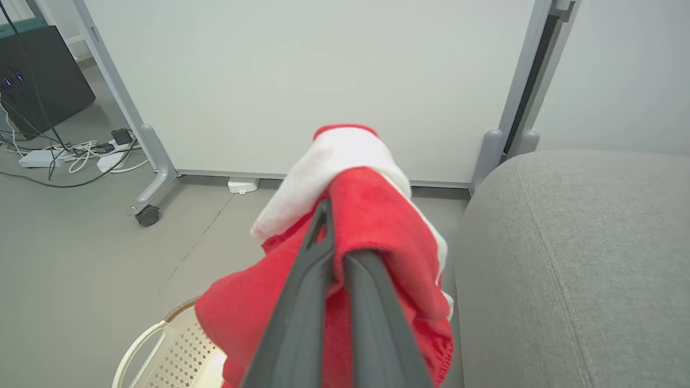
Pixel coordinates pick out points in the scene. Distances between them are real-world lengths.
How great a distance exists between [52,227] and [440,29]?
4.017 ft

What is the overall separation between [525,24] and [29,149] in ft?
6.46

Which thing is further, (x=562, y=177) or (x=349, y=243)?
(x=562, y=177)

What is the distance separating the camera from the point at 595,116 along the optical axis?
23.22 inches

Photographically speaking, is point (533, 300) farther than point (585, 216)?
No

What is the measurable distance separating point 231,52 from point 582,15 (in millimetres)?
704

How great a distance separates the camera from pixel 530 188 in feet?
1.14

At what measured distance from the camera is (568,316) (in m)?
0.23

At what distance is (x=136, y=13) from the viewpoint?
593 mm

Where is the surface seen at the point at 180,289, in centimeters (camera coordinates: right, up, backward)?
(-39.0, -22.5, -64.4)

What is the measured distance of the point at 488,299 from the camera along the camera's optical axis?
0.33 meters

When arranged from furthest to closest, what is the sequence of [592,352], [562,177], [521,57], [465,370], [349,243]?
[521,57], [465,370], [562,177], [592,352], [349,243]

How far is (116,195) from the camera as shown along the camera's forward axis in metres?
0.94

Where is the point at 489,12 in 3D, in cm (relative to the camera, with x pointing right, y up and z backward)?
(26.8, 33.6, -50.6)

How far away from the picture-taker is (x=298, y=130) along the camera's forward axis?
28.76 inches

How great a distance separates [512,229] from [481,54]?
1.311ft

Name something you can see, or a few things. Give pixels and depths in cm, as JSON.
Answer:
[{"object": "cloth", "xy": [376, 217], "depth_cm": 7.4}]

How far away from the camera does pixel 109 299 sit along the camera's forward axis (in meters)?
0.63
